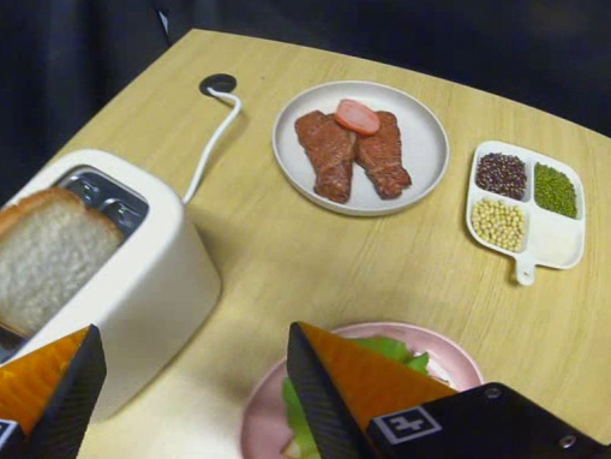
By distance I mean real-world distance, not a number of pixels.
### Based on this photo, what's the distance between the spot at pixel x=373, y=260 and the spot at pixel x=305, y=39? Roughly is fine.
604 mm.

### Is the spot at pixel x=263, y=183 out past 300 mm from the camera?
Yes.

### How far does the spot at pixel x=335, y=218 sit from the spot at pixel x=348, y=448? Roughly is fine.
336 mm.

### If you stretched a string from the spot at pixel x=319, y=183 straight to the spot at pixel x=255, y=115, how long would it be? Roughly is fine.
159 mm.

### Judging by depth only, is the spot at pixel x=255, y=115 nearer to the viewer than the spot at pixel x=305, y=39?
Yes.

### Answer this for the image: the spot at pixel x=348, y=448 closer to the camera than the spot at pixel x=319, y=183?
Yes.

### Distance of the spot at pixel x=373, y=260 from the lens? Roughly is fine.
384 mm.

